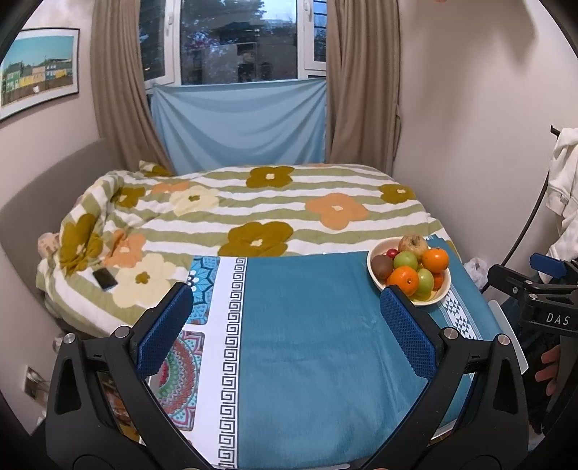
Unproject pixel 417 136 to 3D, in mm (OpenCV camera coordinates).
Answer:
(823, -538, 1172)

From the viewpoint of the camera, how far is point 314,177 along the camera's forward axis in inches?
48.69

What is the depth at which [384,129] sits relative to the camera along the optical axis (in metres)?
1.441

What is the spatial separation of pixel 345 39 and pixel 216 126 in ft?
3.579

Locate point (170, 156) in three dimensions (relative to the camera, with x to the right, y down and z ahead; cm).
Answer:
(-91.9, -50.7, 151.5)

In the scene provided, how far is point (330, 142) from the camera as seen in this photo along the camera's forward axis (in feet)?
5.060

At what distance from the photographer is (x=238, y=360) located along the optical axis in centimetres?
29.4

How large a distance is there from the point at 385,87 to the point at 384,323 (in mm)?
1547

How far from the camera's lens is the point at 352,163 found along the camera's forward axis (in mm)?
1582

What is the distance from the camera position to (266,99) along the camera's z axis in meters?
1.406

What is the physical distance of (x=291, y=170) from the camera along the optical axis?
130.6cm

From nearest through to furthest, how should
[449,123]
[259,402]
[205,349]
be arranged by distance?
[259,402] < [205,349] < [449,123]

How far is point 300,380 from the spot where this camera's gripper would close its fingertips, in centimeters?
24.4

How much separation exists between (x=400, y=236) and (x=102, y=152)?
1.873 m

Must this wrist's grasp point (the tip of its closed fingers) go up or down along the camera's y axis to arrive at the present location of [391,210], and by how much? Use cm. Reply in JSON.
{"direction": "up", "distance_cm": 8.4}

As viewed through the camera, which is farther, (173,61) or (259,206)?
(173,61)

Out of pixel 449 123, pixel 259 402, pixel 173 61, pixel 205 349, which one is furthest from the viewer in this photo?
pixel 173 61

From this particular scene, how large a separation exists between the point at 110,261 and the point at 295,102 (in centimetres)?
148.9

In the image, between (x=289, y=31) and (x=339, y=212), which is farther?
(x=289, y=31)

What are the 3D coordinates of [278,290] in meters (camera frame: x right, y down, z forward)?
(-0.018, 0.135, 0.417)

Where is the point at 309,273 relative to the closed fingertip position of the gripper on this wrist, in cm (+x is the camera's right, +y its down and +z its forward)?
(4.5, 7.4, 32.5)

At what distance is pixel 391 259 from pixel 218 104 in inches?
58.70

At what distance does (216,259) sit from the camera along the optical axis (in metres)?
0.488

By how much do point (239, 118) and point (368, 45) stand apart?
106.6cm

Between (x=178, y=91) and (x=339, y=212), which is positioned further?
(x=178, y=91)

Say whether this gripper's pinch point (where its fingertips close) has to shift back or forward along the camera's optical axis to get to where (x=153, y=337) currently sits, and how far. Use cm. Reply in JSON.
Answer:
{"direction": "back", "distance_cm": 6.6}

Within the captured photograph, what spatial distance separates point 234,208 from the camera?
1.021m
